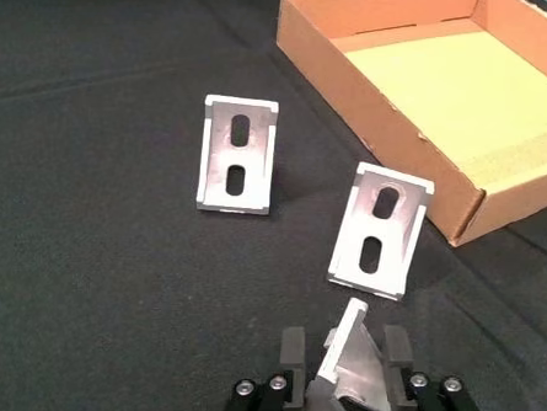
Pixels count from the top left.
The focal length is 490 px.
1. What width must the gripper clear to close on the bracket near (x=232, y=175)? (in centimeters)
3.5
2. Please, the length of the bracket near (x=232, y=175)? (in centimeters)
5.5
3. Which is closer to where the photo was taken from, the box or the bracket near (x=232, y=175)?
bracket
